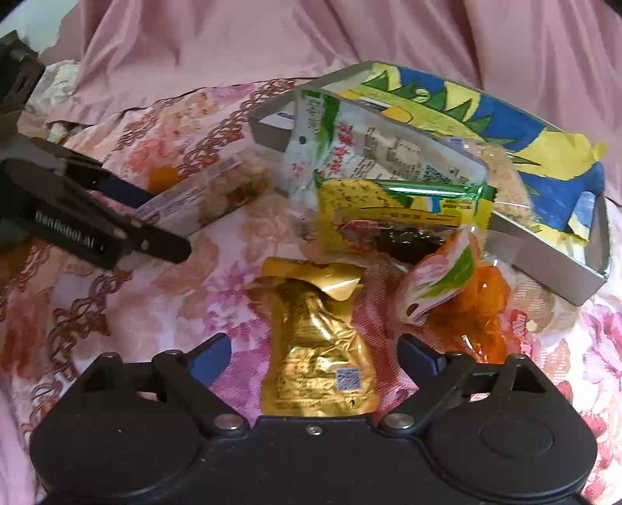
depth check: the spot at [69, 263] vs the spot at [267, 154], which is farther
the spot at [267, 154]
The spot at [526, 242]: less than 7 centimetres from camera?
no
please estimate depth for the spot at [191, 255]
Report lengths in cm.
21.2 centimetres
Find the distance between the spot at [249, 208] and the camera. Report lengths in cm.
23.5 centimetres
